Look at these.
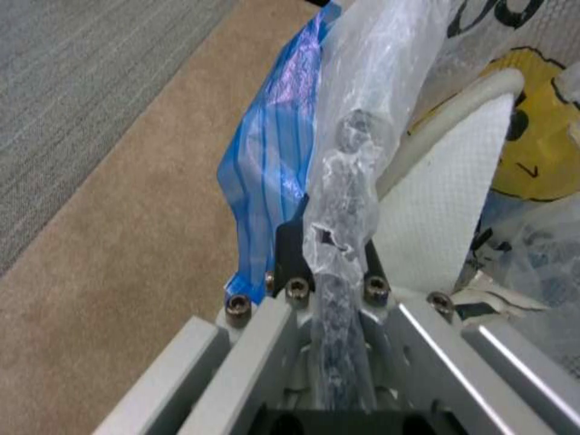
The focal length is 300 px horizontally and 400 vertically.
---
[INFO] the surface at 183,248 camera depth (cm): 48.1
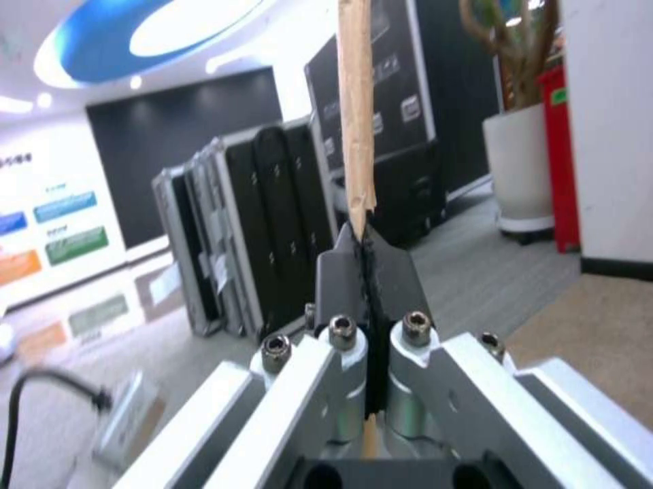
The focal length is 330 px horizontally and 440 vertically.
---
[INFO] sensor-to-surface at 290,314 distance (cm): 137.0
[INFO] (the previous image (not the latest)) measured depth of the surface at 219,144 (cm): 59.8
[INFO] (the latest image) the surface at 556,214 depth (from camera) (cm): 125.2
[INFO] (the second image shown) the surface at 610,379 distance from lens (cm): 66.7
